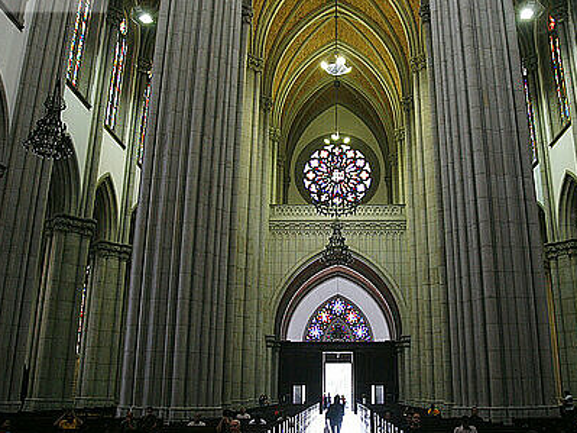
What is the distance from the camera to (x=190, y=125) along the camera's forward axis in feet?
40.3

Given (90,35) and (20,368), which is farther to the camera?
(90,35)

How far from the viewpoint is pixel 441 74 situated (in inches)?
515

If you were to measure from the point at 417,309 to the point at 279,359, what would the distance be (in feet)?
35.5

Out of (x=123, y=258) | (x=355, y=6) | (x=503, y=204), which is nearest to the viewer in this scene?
(x=503, y=204)

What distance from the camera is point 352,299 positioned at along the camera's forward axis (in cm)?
3760

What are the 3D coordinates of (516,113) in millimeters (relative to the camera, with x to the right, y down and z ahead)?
(4783, -2148, 11765)

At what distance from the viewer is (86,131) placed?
1824 cm

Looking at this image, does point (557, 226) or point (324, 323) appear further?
point (324, 323)

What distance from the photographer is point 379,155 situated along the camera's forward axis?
3563cm

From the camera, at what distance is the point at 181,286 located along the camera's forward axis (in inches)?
448

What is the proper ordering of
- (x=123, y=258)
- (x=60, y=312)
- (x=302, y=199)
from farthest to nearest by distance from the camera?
(x=302, y=199) > (x=123, y=258) > (x=60, y=312)

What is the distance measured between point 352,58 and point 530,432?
26.9m

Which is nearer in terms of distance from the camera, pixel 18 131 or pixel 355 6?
pixel 18 131

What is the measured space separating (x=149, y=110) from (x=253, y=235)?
10.4 meters

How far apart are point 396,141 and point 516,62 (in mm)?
17840

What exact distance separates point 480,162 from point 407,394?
18344 millimetres

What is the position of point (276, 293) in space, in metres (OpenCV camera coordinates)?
(-0.49, 3.44, 26.29)

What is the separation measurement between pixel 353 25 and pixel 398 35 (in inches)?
136

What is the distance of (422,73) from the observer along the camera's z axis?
22.7 metres

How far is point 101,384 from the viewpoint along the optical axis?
1984cm

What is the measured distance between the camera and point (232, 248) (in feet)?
44.6

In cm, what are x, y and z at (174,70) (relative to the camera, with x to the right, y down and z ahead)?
(-246, -316, 1256)
